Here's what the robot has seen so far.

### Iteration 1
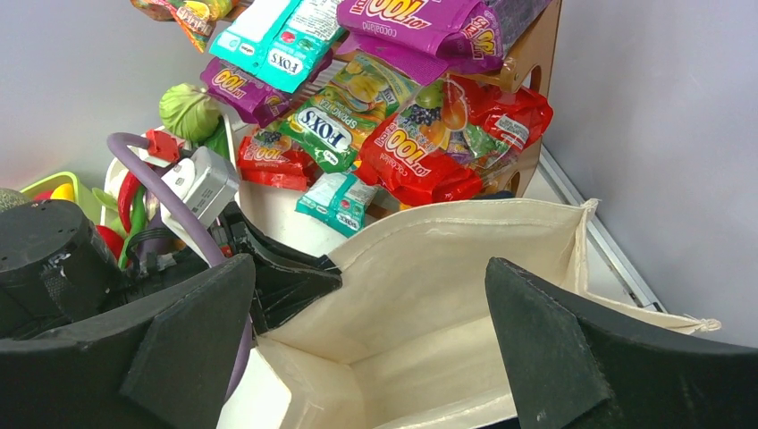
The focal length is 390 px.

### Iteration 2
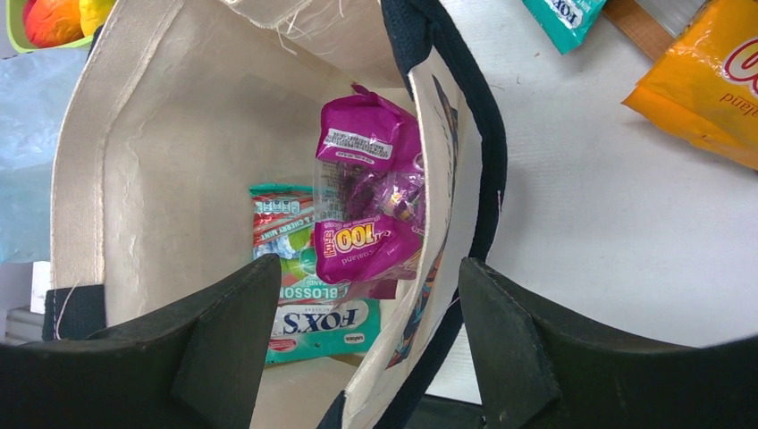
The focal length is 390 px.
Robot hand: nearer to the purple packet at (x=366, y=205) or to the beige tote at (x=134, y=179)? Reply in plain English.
That would be the purple packet.
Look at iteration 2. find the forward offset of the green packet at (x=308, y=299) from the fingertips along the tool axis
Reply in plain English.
9.4 cm or so.
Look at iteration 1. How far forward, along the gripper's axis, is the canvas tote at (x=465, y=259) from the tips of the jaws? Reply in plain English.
Around 14.0 cm to go.
